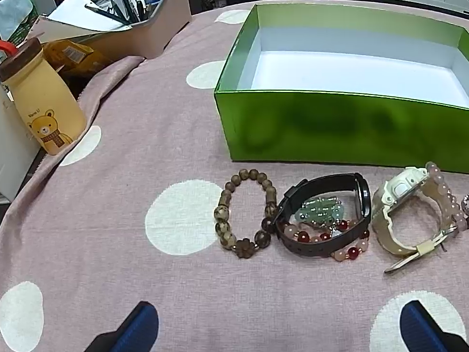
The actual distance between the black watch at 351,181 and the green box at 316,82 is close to 157 millimetres.
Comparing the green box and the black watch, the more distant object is the green box.
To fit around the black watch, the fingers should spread 67 millimetres.
